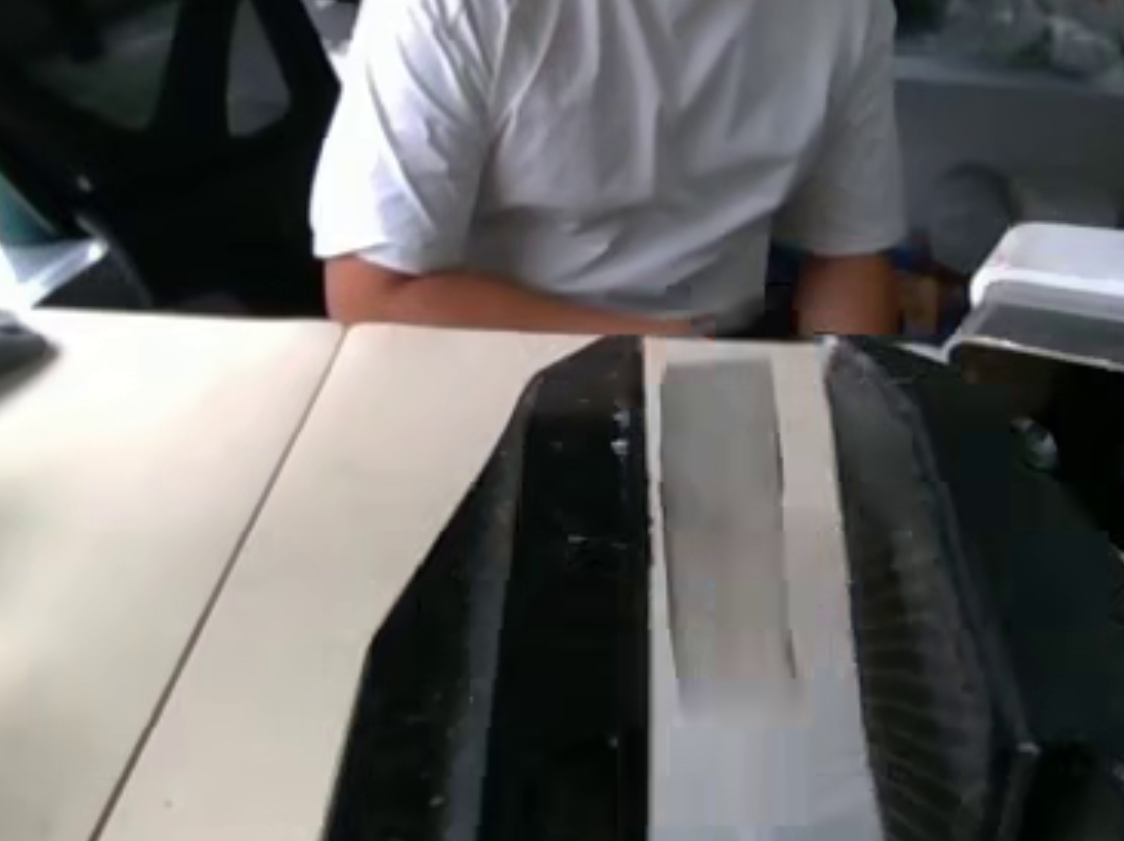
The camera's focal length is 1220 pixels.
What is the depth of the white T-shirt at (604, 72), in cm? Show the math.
Real span ≈ 47.2 cm
Edges: (356, 27), (891, 125)
Span in the image = √((891 − 356)² + (125 − 27)²) = 544 px
Distance = focal length × real span ÷ span in the image = 1220 × 47.2 ÷ 544 = 105.9 cm
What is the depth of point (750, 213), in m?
1.054
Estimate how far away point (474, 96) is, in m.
0.928
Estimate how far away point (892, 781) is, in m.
0.079
